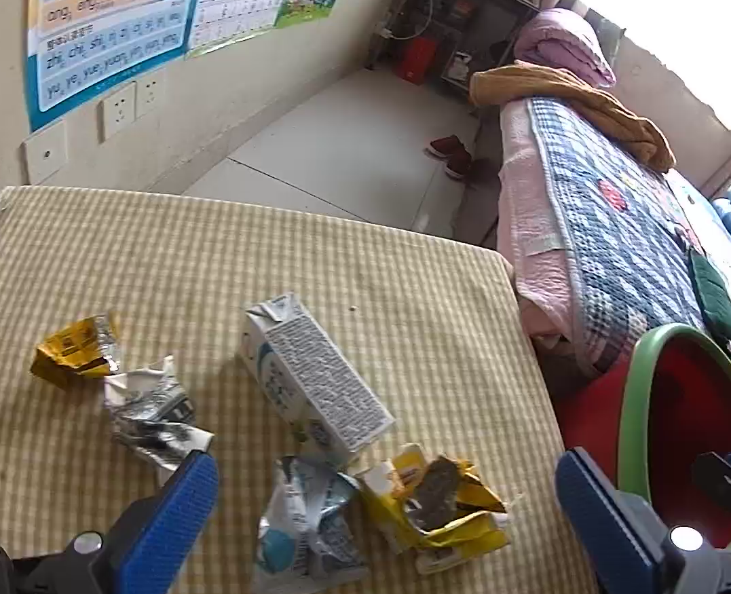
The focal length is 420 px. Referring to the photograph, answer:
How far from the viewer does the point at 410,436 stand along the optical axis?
29.6 centimetres

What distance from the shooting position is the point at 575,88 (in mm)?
1125

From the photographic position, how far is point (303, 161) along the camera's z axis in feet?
4.18

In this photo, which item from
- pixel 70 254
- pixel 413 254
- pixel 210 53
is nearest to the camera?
pixel 70 254

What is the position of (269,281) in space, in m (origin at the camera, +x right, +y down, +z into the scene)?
(-0.081, -0.014, 0.346)

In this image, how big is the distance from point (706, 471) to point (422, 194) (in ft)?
4.29

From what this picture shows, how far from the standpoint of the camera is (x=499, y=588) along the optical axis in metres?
0.23

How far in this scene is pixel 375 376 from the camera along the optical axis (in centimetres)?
32.0

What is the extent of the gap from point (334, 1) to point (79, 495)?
5.136 ft

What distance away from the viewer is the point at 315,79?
153.9cm

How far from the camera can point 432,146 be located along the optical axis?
1.57 metres

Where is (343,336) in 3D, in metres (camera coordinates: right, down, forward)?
(-0.018, 0.031, 0.334)

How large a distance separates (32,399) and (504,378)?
1.267ft

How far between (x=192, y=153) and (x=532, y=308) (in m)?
0.93

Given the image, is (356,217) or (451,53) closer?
(356,217)

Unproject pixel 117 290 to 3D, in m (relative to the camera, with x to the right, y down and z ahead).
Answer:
(-0.195, -0.009, 0.289)

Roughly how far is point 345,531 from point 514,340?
0.26m

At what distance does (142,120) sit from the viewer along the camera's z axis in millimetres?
711

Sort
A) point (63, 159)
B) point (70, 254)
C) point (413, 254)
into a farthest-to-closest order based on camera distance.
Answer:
point (63, 159) → point (413, 254) → point (70, 254)

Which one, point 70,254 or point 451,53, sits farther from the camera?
point 451,53

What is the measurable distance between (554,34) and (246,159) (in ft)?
4.92

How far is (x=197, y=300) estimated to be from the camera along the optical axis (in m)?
0.31
